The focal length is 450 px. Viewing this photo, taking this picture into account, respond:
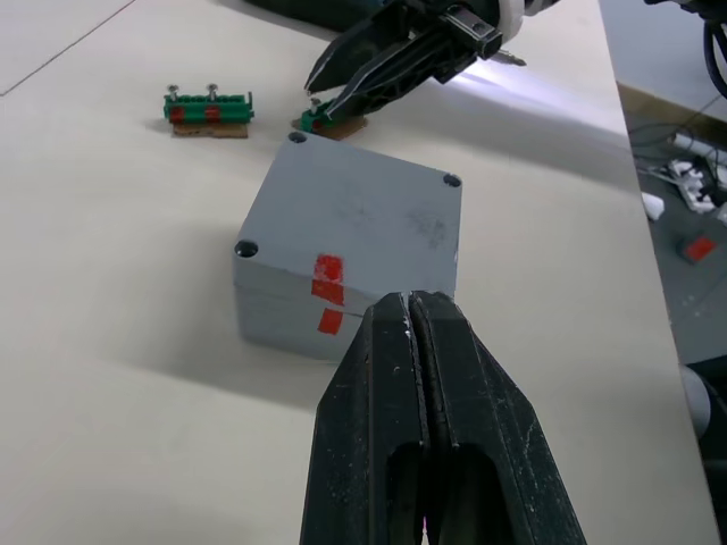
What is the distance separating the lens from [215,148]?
0.245 meters

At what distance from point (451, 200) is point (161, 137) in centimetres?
16.8

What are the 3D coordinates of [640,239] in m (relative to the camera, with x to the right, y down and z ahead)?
(0.175, -0.021, 0.281)

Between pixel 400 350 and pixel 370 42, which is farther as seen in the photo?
pixel 370 42

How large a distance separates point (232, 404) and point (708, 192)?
1388mm

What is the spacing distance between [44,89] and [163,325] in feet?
0.564

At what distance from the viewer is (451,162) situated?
0.906 ft

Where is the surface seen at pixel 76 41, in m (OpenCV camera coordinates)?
(-0.180, -0.144, 0.275)

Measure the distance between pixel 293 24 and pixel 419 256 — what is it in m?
0.260

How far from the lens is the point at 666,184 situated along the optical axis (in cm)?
121.9

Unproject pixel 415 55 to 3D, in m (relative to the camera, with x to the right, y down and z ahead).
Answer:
(0.024, -0.104, 0.213)

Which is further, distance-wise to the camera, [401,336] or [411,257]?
[411,257]

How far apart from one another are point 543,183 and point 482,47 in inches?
4.55

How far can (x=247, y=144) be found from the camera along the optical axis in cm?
24.8

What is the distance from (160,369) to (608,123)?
1.210 feet

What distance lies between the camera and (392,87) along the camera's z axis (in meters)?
0.218

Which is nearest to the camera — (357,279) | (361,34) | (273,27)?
(357,279)

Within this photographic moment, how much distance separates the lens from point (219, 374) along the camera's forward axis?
0.557ft

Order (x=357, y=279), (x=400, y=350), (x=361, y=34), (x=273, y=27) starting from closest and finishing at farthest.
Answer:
(x=400, y=350) < (x=357, y=279) < (x=361, y=34) < (x=273, y=27)

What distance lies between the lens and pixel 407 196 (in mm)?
172

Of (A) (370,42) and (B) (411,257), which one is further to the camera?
(A) (370,42)

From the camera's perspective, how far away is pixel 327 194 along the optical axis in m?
0.163

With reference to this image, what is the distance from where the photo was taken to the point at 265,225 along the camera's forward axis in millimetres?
147
